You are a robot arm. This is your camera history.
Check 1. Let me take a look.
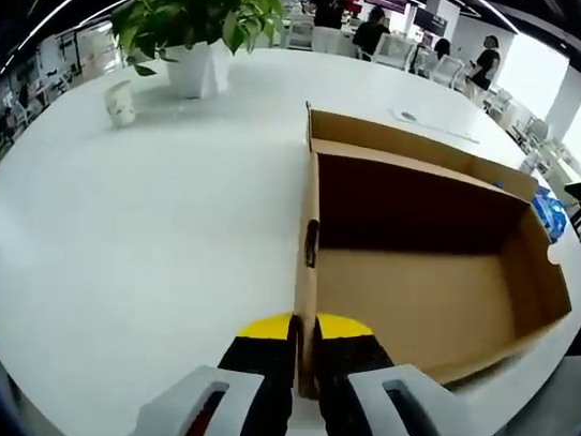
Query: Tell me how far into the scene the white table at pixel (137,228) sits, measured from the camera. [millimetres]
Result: 213
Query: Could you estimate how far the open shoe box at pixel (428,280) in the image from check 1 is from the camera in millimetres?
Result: 185
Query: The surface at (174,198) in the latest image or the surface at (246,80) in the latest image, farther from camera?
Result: surface at (246,80) in the latest image
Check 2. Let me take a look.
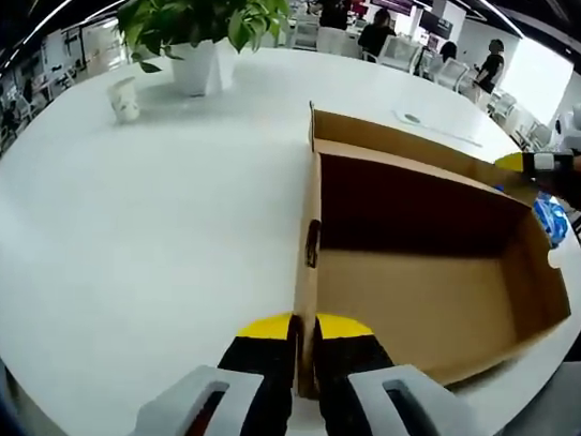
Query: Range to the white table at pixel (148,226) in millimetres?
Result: 215
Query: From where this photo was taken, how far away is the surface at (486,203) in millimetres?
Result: 168
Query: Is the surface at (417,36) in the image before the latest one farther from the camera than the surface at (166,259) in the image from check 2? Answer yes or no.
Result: yes
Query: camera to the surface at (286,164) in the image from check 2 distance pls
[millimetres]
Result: 289
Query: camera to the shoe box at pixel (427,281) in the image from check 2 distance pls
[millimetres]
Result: 185
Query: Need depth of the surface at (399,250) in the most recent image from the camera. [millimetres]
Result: 204
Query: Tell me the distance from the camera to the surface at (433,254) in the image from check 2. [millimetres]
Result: 204
